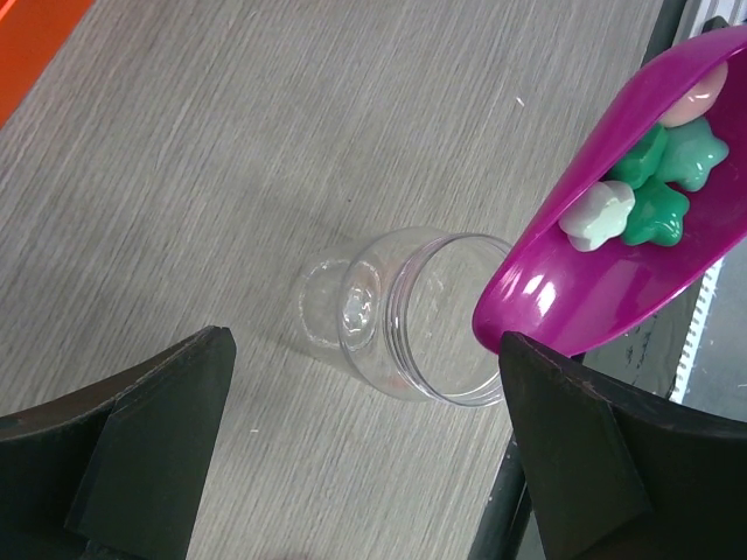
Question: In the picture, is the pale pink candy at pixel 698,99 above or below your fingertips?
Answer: Above.

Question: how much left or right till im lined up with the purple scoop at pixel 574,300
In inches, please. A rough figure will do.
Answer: Right: 3 in.

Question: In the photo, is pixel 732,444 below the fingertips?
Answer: Yes.

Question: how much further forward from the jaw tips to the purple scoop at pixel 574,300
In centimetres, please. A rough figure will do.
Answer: 1 cm.

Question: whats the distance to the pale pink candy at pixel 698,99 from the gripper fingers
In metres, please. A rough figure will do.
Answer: 0.12 m.

